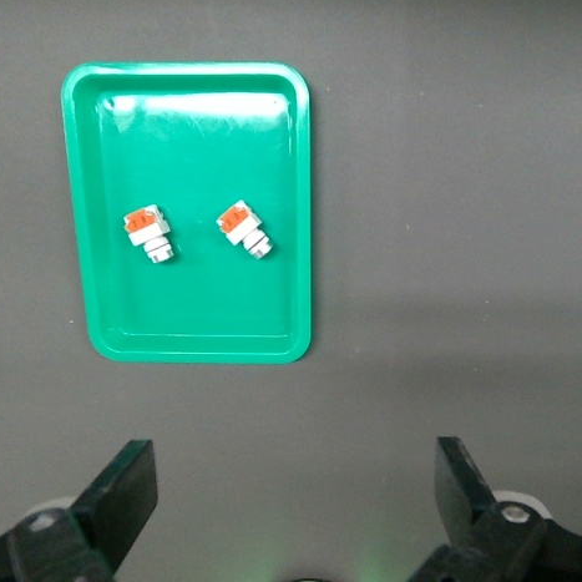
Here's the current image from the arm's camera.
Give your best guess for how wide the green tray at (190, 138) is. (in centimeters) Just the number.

26.3

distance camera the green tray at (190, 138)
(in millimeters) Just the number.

541

